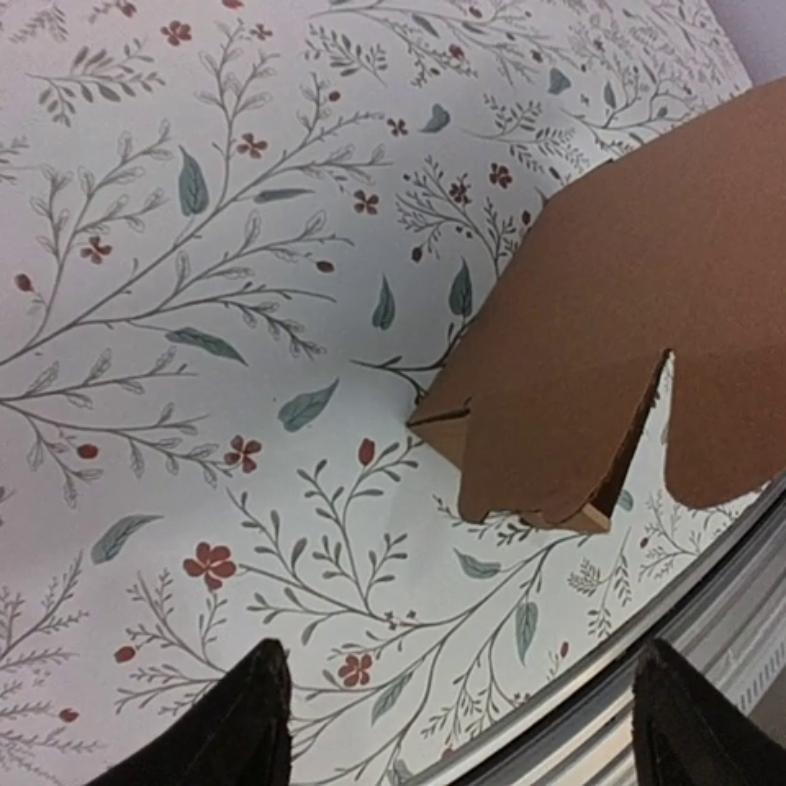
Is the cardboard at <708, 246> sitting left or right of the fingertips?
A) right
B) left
A)
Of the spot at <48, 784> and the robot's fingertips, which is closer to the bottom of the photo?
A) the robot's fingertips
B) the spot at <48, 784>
B)
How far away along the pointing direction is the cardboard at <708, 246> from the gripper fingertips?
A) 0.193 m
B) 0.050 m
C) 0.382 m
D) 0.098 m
D)
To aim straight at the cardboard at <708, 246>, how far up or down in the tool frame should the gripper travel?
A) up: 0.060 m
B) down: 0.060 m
A)
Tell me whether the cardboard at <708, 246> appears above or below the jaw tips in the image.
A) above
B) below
A)
